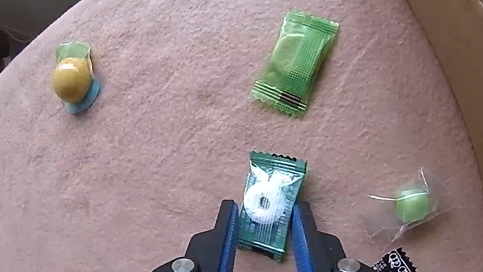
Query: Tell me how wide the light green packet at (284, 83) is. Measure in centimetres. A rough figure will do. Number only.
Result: 2
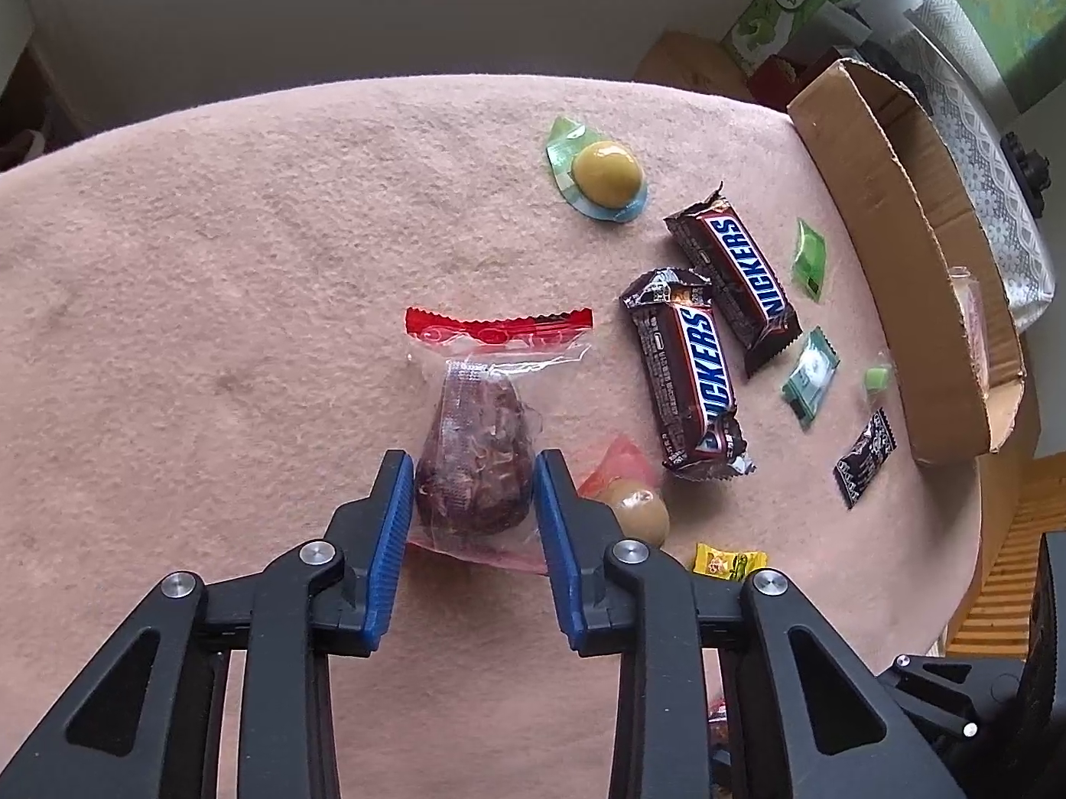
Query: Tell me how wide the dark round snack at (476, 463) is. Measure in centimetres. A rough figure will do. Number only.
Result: 3
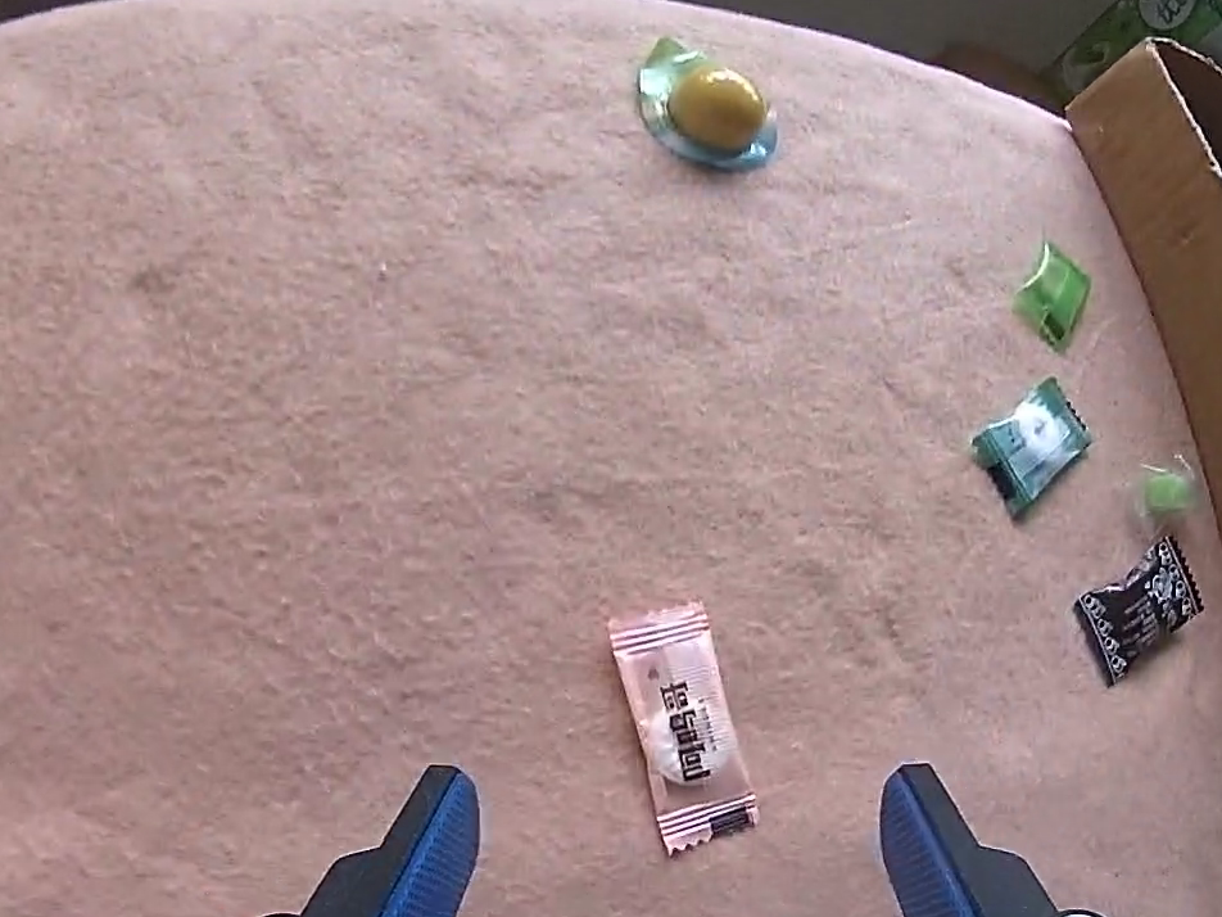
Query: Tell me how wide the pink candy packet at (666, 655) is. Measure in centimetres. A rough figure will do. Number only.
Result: 2
